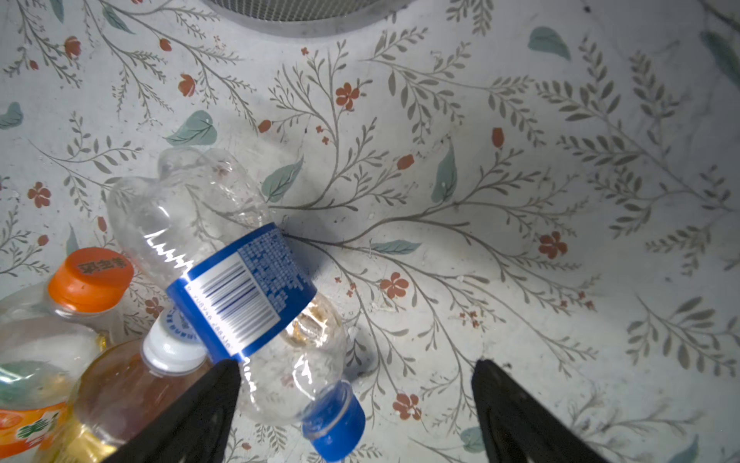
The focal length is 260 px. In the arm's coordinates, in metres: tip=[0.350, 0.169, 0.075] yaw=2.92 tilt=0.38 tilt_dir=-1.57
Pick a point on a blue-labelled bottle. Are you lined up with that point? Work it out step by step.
Blue-labelled bottle: pixel (196, 230)
Where the gripper would land: (370, 305)
Offset right in the image ≈ -0.072 m
Offset up in the image ≈ 0.047 m
Image right, in the arm's axes = (cos(yaw), sin(yaw)) = (cos(2.92), sin(2.92)) = (-0.976, 0.220)
Image up, in the arm's axes = (-sin(yaw), cos(yaw)) = (-0.220, -0.976)
Move = offset right × image right + offset up × image up = -0.072 × (-0.976, 0.220) + 0.047 × (-0.220, -0.976) = (0.060, -0.062) m
Target = tip + move = (0.350, 0.169) + (0.060, -0.062) = (0.410, 0.107) m
Length of the move = √(0.060² + (-0.062)²) = 0.086 m
Lined up (within 0.02 m)? 0.086 ≥ 0.02, so no
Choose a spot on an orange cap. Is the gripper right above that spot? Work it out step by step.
Orange cap: pixel (88, 285)
Where the gripper would land: (370, 305)
Offset right in the image ≈ -0.145 m
Offset up in the image ≈ 0.019 m
Image right, in the arm's axes = (cos(yaw), sin(yaw)) = (cos(2.92), sin(2.92)) = (-0.976, 0.220)
Image up, in the arm's axes = (-sin(yaw), cos(yaw)) = (-0.220, -0.976)
Move = offset right × image right + offset up × image up = -0.145 × (-0.976, 0.220) + 0.019 × (-0.220, -0.976) = (0.137, -0.050) m
Target = tip + move = (0.350, 0.169) + (0.137, -0.050) = (0.487, 0.119) m
Length of the move = √(0.137² + (-0.050)²) = 0.146 m
Lined up (within 0.02 m)? 0.146 ≥ 0.02, so no
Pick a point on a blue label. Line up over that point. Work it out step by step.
Blue label: pixel (240, 296)
Where the gripper would land: (370, 305)
Offset right in the image ≈ -0.051 m
Offset up in the image ≈ 0.022 m
Image right, in the arm's axes = (cos(yaw), sin(yaw)) = (cos(2.92), sin(2.92)) = (-0.976, 0.220)
Image up, in the arm's axes = (-sin(yaw), cos(yaw)) = (-0.220, -0.976)
Move = offset right × image right + offset up × image up = -0.051 × (-0.976, 0.220) + 0.022 × (-0.220, -0.976) = (0.045, -0.033) m
Target = tip + move = (0.350, 0.169) + (0.045, -0.033) = (0.395, 0.136) m
Length of the move = √(0.045² + (-0.033)²) = 0.056 m
Lined up before the move (within 0.02 m)? 0.056 ≥ 0.02, so no
